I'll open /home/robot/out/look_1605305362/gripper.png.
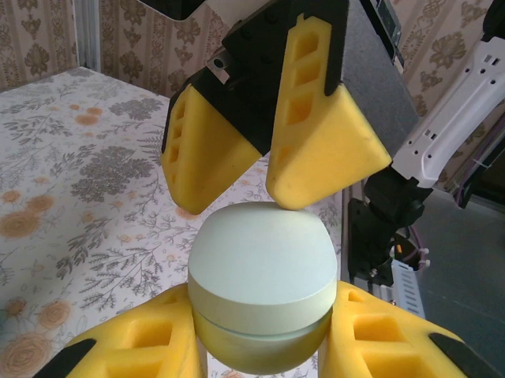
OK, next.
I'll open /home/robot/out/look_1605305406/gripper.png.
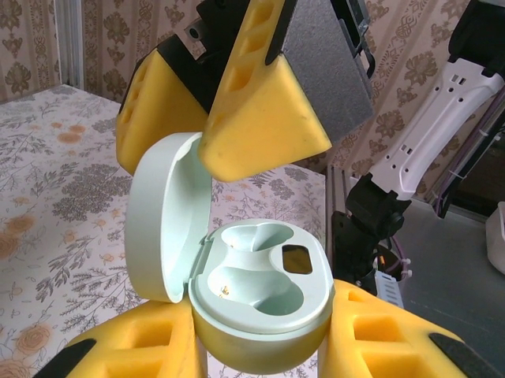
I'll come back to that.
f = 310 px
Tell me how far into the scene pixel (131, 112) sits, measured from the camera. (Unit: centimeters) 15.4 cm.
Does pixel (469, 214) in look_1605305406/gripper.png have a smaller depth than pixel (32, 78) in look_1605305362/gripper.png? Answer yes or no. No.
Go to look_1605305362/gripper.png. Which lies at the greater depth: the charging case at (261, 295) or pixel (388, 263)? Pixel (388, 263).
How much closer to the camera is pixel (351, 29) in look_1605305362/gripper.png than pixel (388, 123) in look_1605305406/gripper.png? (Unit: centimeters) 64.5 cm.
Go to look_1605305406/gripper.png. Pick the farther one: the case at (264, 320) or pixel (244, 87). Pixel (244, 87).
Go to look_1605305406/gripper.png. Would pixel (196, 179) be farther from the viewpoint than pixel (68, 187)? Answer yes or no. No.
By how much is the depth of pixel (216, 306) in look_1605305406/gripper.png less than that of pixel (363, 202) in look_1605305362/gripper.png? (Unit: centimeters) 55.4 cm.
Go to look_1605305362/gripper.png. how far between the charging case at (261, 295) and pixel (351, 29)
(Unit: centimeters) 7.9 cm.
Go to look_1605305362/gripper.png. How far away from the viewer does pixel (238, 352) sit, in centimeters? 6.7 cm.
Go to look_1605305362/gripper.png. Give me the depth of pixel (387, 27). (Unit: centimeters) 12.2 cm.
